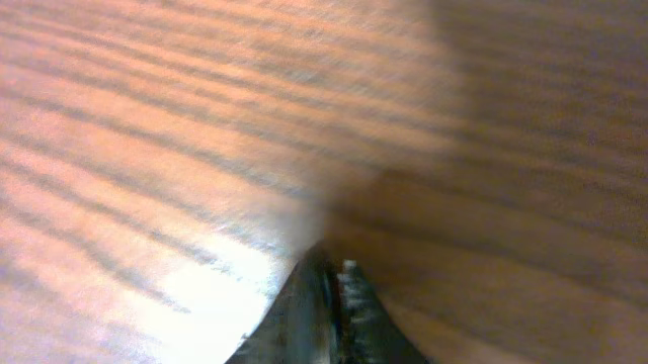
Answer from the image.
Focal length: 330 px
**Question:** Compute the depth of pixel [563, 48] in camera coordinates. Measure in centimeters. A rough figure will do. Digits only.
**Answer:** 10

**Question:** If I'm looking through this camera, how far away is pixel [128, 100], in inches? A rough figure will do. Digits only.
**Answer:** 4

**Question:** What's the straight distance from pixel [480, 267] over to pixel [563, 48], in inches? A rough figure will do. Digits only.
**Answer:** 3

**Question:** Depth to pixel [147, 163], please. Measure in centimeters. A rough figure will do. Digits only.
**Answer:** 11

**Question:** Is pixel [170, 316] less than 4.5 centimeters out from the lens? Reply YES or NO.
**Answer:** NO

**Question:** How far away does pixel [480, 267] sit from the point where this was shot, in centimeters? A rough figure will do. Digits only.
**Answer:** 10

